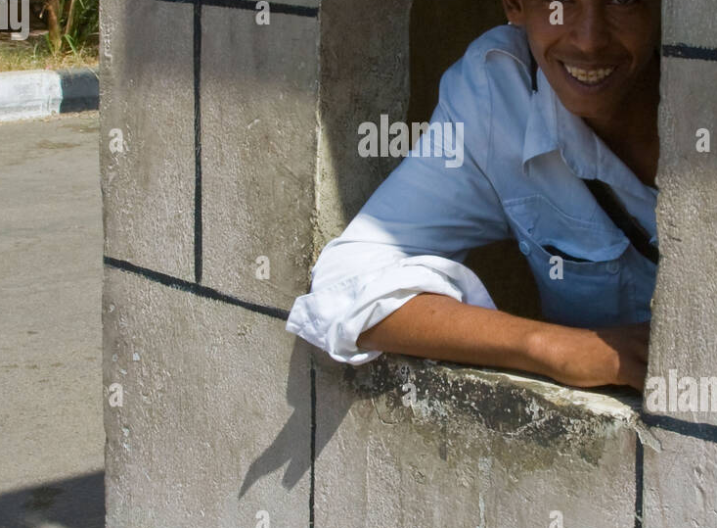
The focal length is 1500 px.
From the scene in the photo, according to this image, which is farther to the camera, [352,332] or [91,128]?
[91,128]

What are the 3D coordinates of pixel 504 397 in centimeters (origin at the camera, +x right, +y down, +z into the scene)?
(22, 20, 224)

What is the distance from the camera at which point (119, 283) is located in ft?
9.29

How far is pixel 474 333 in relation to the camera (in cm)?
224

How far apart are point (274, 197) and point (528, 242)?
0.43 m

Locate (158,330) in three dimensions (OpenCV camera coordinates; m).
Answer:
(-0.37, 0.12, 2.77)

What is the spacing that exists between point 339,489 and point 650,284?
62 cm

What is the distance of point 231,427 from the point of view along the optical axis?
2.67m

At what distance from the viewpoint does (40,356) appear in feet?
17.4

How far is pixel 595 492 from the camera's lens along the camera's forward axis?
216cm

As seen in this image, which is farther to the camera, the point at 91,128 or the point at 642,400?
the point at 91,128

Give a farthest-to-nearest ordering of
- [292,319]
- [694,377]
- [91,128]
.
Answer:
1. [91,128]
2. [292,319]
3. [694,377]

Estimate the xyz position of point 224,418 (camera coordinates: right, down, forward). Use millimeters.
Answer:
(-237, 273, 2678)

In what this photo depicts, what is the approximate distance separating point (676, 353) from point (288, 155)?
30.4 inches

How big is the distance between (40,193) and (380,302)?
5.48 m

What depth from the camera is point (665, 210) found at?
2.00 meters

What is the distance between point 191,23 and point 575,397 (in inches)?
37.5

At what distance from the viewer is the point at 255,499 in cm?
266

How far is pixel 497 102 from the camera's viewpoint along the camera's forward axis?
247cm

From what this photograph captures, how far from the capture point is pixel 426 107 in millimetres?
3010

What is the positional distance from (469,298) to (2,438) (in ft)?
8.71

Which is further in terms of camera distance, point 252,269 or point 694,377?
point 252,269

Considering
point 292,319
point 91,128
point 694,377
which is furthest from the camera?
point 91,128
